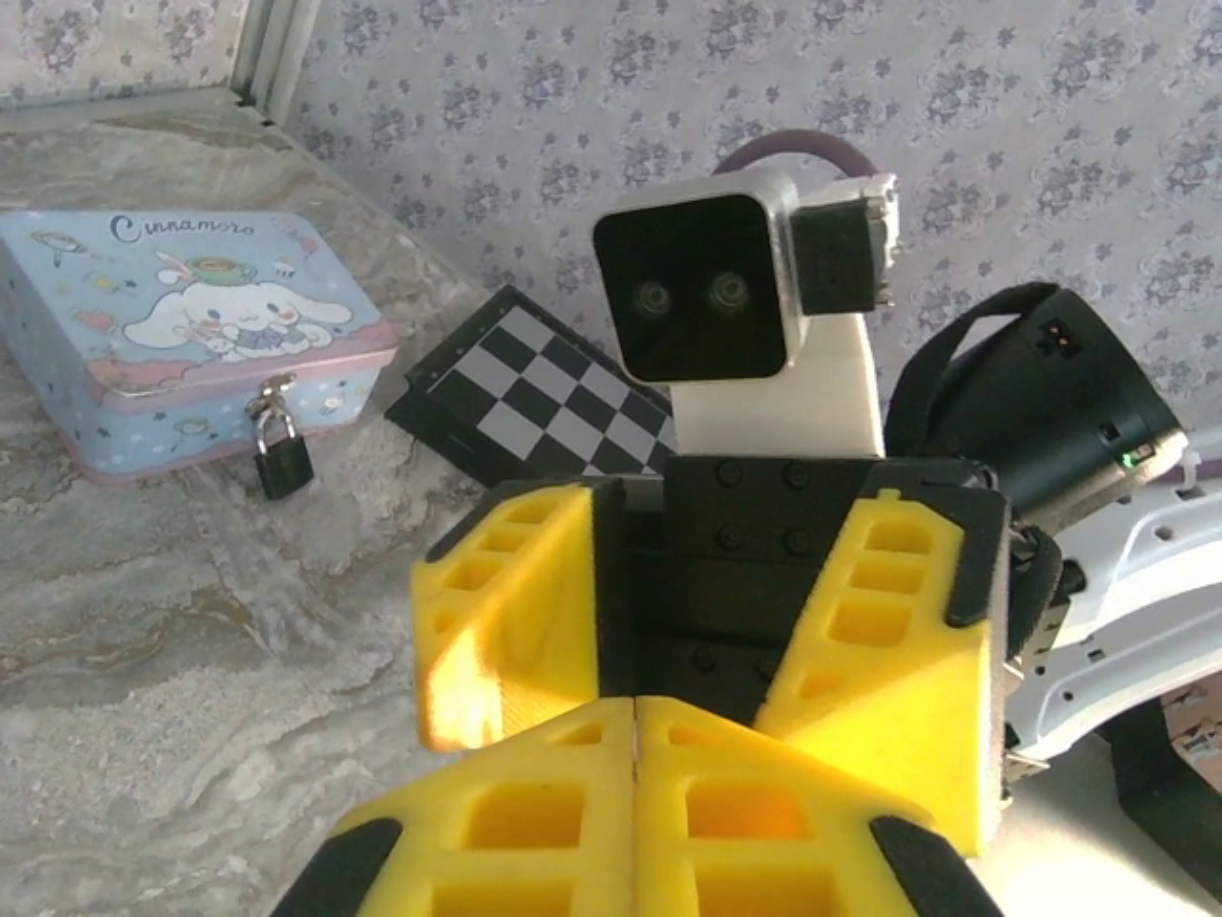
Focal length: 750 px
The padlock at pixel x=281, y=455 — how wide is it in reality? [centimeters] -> 2.6 cm
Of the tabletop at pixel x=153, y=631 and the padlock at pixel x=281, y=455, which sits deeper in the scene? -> the padlock
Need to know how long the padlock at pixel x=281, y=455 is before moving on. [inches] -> 2.3 in
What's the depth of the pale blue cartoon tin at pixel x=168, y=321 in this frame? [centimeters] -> 38.5 cm
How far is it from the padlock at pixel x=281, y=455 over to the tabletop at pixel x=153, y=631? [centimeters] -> 11.8 cm
